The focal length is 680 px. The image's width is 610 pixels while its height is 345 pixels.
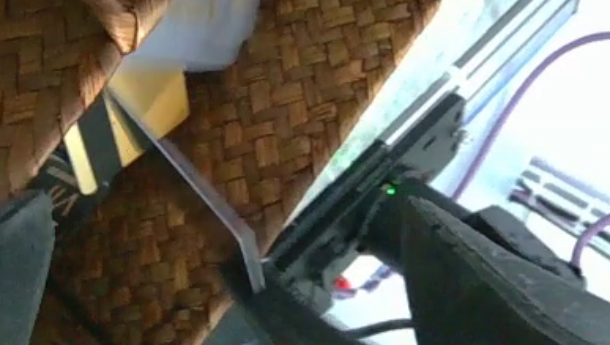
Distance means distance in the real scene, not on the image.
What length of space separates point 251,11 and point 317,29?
0.027m

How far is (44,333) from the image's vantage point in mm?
220

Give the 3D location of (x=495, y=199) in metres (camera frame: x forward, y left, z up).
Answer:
(0.755, -0.204, -0.028)

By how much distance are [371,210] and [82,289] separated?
0.253m

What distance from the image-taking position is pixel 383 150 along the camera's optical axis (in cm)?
46.8

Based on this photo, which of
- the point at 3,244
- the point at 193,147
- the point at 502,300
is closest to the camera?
the point at 502,300

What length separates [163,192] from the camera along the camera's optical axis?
0.853ft

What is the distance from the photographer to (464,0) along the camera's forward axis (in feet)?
1.467

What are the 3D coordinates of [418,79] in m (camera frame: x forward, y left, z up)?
(0.456, -0.074, 0.062)

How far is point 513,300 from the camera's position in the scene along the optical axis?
9.2 cm

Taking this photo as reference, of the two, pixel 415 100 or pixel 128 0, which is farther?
pixel 415 100

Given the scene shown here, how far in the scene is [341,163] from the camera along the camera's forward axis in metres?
0.436

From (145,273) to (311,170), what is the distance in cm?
7.2

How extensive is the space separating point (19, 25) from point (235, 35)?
0.113 metres

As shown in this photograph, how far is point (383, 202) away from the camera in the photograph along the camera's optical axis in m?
0.472

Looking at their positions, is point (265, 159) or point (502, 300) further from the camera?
point (265, 159)

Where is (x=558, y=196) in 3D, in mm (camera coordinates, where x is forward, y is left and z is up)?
(764, -274, -24)

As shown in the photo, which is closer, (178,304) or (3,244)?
(3,244)

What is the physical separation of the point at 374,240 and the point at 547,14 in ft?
0.840

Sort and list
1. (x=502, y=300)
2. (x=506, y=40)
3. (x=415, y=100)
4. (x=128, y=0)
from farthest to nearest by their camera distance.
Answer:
(x=506, y=40) → (x=415, y=100) → (x=128, y=0) → (x=502, y=300)

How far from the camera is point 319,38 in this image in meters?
0.258

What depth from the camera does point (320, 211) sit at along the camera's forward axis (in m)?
0.444

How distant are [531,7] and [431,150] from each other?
0.483 feet
